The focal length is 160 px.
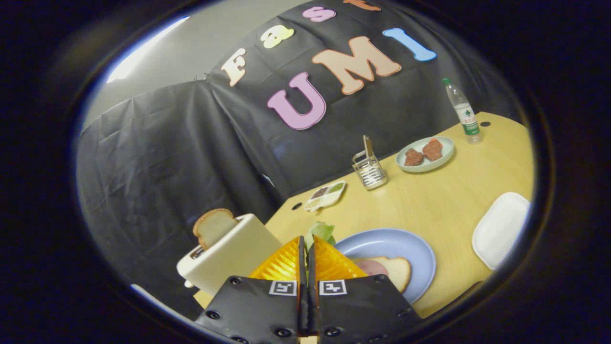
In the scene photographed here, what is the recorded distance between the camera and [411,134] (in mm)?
597

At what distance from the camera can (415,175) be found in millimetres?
373

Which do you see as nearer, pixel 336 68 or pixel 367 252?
pixel 367 252

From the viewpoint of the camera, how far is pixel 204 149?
29.72 inches

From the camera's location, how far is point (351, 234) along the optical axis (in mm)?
323

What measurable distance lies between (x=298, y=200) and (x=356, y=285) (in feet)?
2.29

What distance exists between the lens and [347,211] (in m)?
0.42

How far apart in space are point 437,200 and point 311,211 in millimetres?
411

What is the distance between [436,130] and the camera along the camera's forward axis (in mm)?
528

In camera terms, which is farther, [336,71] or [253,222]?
[336,71]

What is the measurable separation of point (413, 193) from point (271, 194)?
864 millimetres

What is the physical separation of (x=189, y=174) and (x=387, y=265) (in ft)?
2.98

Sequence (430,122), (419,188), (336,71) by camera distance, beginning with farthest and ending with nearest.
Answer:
(336,71)
(430,122)
(419,188)

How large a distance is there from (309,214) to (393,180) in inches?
12.37

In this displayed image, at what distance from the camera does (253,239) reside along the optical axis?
0.26 meters

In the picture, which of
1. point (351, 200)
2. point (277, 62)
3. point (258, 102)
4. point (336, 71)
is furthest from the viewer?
point (258, 102)

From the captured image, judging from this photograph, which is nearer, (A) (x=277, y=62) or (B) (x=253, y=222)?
(B) (x=253, y=222)

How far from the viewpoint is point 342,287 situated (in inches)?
2.40

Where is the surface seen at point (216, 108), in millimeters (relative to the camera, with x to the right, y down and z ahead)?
(-651, -568, 865)

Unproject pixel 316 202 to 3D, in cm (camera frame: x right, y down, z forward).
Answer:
(2.8, 10.0, 56.0)

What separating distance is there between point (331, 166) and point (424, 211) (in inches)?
24.60

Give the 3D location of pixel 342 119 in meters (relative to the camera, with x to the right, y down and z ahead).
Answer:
(0.162, -0.330, 0.704)

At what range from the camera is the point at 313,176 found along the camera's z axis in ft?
3.00
